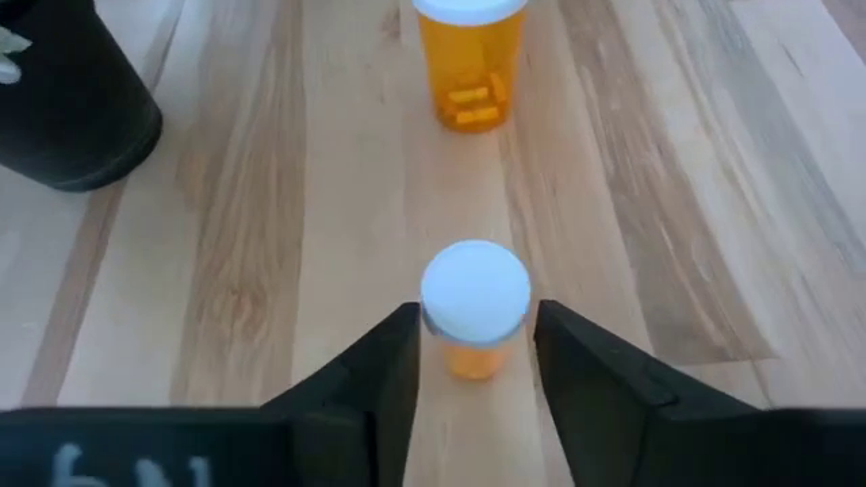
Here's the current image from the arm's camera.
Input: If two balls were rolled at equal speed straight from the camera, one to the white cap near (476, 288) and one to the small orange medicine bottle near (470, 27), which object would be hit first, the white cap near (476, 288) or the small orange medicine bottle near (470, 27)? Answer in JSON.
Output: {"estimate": "the white cap"}
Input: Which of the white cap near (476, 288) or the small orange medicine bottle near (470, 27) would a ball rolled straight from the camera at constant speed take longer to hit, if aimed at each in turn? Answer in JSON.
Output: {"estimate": "the small orange medicine bottle"}
